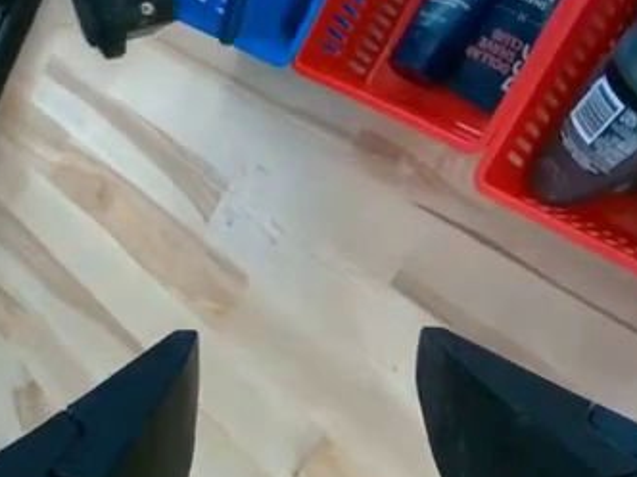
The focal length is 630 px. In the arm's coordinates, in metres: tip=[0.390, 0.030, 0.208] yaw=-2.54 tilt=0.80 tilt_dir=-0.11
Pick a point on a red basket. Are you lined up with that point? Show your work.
Red basket: pixel (626, 253)
Going straight down, the gripper lands at: (581, 351)
Gap right in the image ≈ 0.027 m
Gap up in the image ≈ 0.036 m
Image right, in the arm's axes = (cos(yaw), sin(yaw)) = (cos(-2.54), sin(-2.54)) = (-0.824, -0.566)
Image up, in the arm's axes = (-sin(yaw), cos(yaw)) = (0.566, -0.824)
Move = gap right × image right + gap up × image up = 0.027 × (-0.824, -0.566) + 0.036 × (0.566, -0.824) = (-0.002, -0.045) m
Goal = tip + move = (0.390, 0.030) + (-0.002, -0.045) = (0.388, -0.015) m
Length of the move = √((-0.002)² + (-0.045)²) = 0.045 m
Lined up (within 0.02 m)? 0.045 ≥ 0.02, so no
